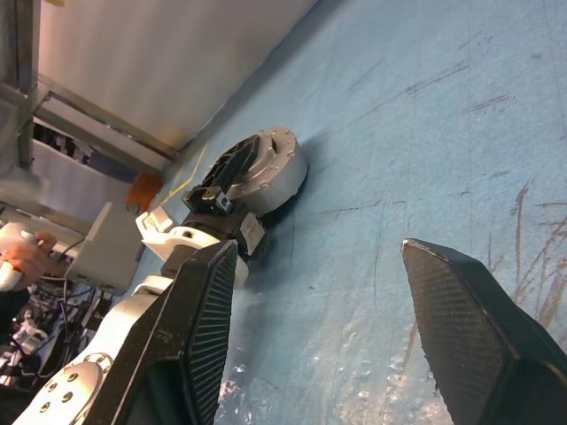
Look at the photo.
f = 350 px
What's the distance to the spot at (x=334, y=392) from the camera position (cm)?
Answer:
About 17.1 cm.
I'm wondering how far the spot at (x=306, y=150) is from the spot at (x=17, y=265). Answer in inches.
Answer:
About 20.5 in.
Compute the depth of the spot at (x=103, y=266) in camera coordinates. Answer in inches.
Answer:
About 27.8 in.
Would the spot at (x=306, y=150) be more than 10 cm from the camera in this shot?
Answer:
Yes.
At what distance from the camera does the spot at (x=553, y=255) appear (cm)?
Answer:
About 12.2 cm.
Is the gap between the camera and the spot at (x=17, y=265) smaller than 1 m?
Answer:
Yes.
